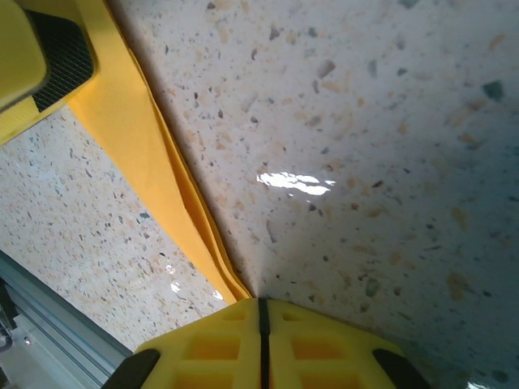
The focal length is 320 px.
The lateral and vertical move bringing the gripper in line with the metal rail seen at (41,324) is 21cm to the left and 16cm down.
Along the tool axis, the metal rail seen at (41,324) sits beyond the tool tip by 14cm.
